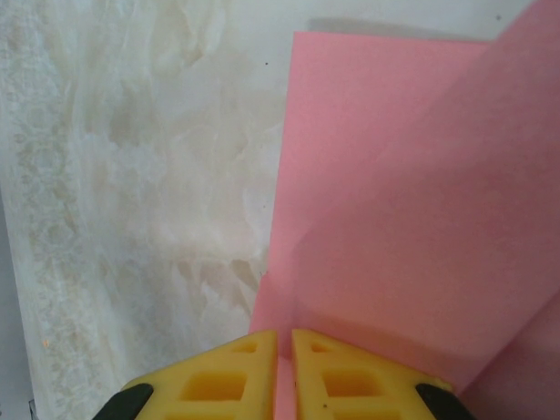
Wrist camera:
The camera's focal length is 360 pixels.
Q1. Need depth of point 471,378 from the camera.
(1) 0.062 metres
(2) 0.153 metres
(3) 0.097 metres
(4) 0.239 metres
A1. (1) 0.062 metres

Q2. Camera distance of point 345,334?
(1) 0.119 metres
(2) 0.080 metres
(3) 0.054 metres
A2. (2) 0.080 metres

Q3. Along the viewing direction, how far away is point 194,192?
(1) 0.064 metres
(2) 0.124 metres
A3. (2) 0.124 metres

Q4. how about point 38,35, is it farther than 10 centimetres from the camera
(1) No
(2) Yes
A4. (2) Yes

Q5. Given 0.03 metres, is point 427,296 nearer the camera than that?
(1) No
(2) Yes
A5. (1) No

